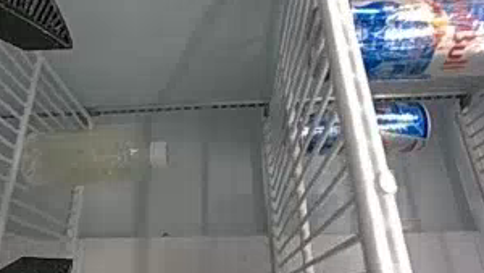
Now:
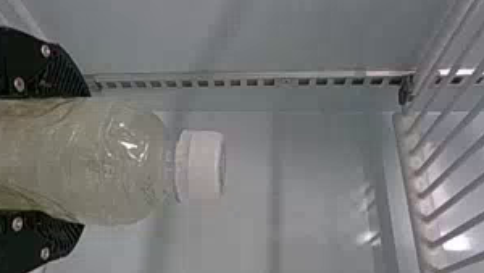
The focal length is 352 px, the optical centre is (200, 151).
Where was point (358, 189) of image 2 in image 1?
[247, 162]
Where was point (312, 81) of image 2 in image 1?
[219, 106]
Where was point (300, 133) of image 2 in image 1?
[216, 133]
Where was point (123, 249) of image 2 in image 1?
[122, 204]
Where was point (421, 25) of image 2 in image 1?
[264, 82]
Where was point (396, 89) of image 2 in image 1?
[262, 109]
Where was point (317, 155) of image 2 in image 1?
[225, 145]
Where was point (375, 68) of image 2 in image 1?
[250, 99]
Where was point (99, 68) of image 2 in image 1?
[99, 103]
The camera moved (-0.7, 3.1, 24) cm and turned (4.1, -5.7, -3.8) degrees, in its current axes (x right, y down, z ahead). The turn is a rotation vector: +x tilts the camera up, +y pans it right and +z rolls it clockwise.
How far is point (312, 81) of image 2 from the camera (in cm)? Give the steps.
Same point in image 1: (219, 106)
Lens distortion: small
Without the rotation = (219, 106) rotated by (-4.1, 5.7, 3.8) degrees = (256, 134)
Parallax in x = 256 - 312 = -56 px
Pixels from centre = 256 - 200 = 56 px
Depth = (focal length · move right - pixels from centre · move ahead) / parallax = (352 · (-0.7) - 56 · 24) / (-56) = (-246.4 - 1344) / (-56) = -1590.4 / (-56) = 28.4 cm
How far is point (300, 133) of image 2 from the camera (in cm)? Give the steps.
Same point in image 1: (216, 133)
Lens distortion: small
Without the rotation = (216, 133) rotated by (-4.1, 5.7, 3.8) degrees = (252, 160)
Parallax in x = 252 - 300 = -48 px
Pixels from centre = 252 - 200 = 52 px
Depth = (focal length · move right - pixels from centre · move ahead) / parallax = (352 · (-0.7) - 52 · 24) / (-48) = (-246.4 - 1248) / (-48) = -1494.4 / (-48) = 31.1 cm
